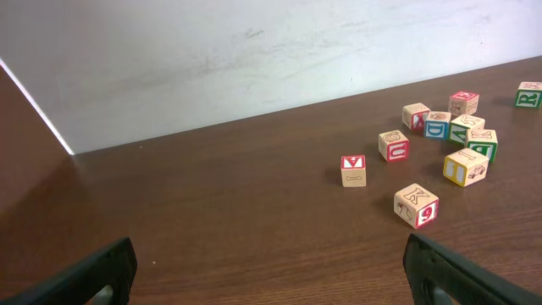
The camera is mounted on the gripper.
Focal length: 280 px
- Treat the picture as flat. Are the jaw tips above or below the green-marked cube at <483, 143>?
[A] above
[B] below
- [B]
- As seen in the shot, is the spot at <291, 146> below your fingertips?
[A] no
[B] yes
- [A]
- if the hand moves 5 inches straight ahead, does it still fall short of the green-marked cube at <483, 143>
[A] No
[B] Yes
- [B]
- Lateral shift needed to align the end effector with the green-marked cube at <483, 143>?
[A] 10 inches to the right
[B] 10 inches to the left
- [A]
